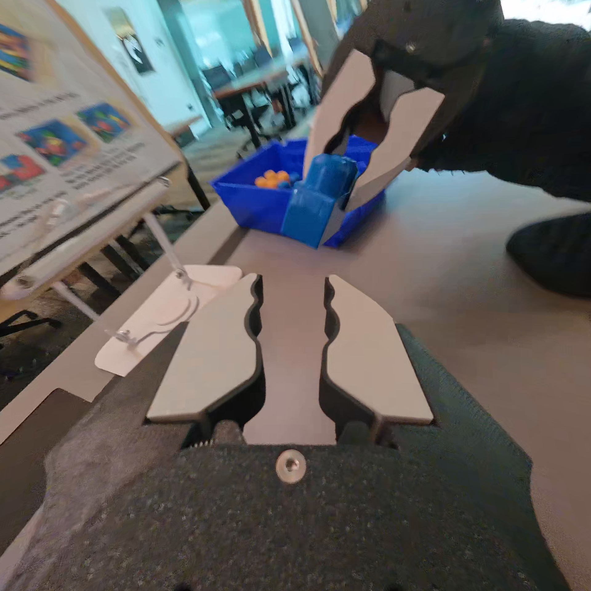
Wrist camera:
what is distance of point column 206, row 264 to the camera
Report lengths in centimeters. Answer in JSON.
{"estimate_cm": 48.8}
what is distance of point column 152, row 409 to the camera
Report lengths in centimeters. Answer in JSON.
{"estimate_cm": 6.2}
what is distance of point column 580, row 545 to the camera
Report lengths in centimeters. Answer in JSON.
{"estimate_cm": 15.1}
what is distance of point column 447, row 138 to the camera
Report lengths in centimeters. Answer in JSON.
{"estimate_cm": 23.2}
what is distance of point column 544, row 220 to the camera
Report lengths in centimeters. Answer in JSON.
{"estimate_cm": 30.8}
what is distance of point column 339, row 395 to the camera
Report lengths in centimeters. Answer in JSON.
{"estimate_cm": 6.8}
